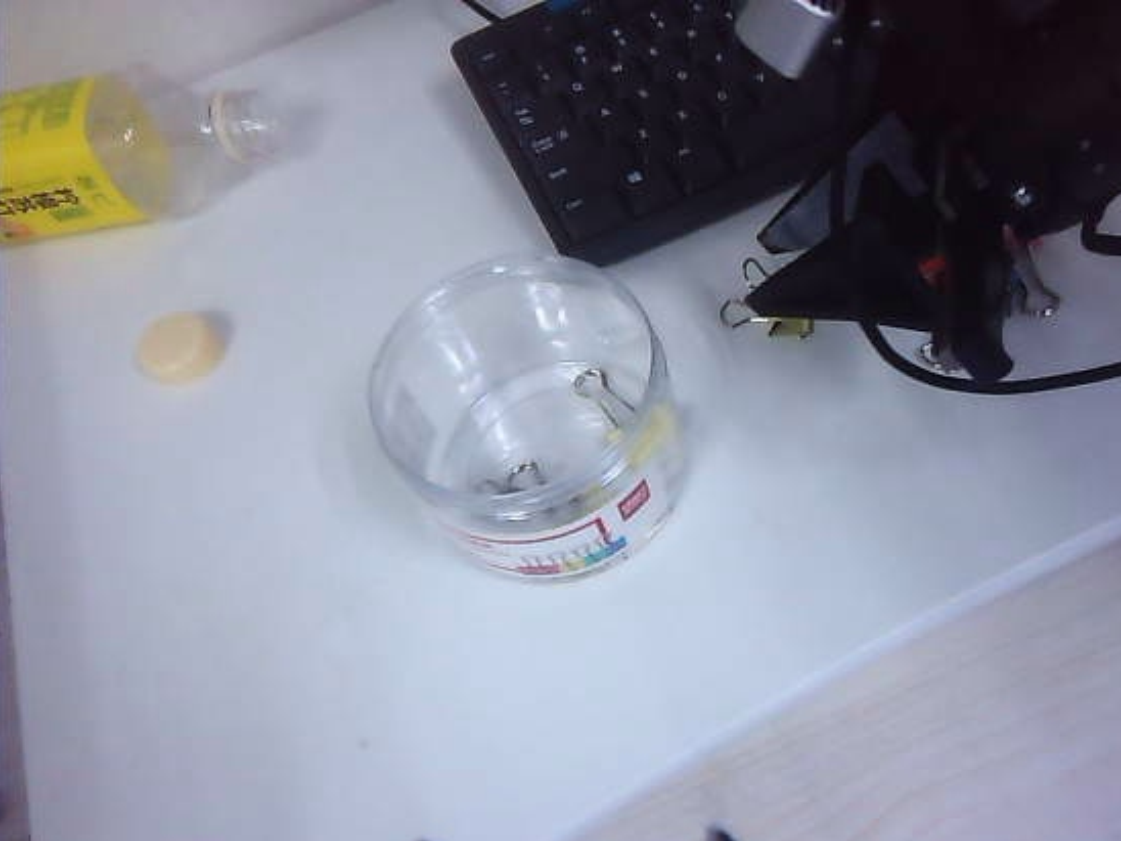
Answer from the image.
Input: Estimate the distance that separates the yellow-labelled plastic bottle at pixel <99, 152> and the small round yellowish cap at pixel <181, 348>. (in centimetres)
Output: 10.2 centimetres.
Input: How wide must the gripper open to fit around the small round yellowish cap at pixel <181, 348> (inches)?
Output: 1.4 inches.
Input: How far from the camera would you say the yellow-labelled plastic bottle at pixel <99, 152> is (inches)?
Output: 16.6 inches.
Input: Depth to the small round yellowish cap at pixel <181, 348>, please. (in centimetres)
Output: 40.8 centimetres.
